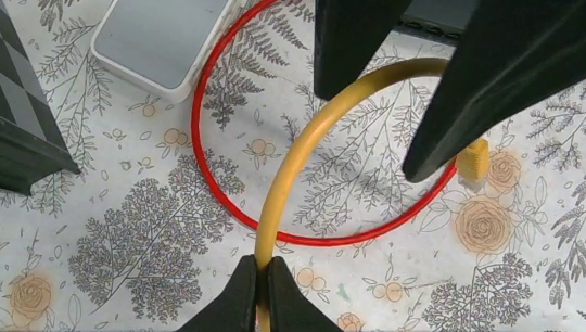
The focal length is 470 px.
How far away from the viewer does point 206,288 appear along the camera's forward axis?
0.996 feet

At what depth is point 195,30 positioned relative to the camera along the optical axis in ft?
1.021

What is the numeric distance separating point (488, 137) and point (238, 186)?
0.590 feet

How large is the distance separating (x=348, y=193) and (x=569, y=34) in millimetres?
216

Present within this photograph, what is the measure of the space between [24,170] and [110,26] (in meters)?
0.108

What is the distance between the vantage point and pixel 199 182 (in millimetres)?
316

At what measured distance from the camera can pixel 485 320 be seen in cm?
31.4

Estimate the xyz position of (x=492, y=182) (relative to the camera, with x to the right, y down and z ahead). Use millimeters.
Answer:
(139, 12, 331)

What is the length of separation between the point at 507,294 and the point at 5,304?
1.106 ft

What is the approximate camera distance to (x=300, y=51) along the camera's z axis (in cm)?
33.8

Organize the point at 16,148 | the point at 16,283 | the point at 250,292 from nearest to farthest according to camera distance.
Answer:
the point at 250,292, the point at 16,148, the point at 16,283

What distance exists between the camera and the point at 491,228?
32.6 centimetres

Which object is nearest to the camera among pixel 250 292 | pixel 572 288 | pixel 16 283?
pixel 250 292

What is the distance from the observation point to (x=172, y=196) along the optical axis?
1.026ft

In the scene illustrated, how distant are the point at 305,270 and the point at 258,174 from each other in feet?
0.239

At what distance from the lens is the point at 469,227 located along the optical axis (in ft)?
1.065

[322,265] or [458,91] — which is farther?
[322,265]

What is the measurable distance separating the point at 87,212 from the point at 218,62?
137 mm

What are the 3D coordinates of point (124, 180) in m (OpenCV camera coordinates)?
(-0.115, 0.010, 0.312)

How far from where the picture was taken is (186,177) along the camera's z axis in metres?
0.316

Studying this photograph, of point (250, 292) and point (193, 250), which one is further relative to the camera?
point (193, 250)

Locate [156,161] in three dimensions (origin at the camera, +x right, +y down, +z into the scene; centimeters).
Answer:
(-9.3, -0.3, 31.6)

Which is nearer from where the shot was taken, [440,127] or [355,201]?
[440,127]
